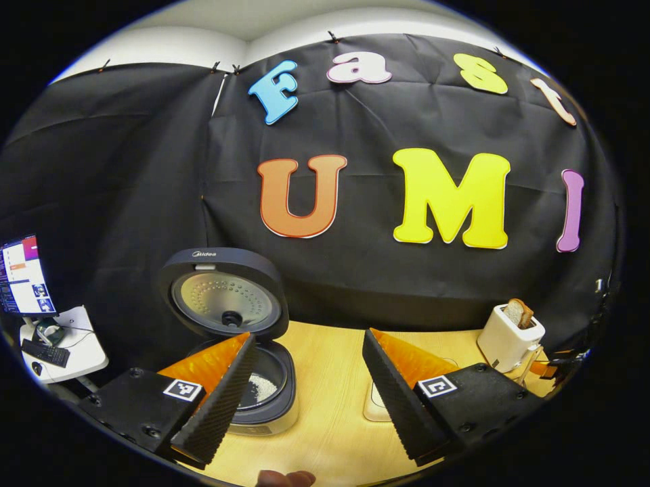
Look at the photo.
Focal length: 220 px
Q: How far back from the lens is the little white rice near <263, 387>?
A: roughly 0.35 m
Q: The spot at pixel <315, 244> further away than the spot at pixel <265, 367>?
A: yes
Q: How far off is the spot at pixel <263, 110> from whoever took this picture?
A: roughly 0.69 m
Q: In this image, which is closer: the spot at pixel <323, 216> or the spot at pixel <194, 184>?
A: the spot at pixel <323, 216>
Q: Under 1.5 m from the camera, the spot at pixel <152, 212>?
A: yes
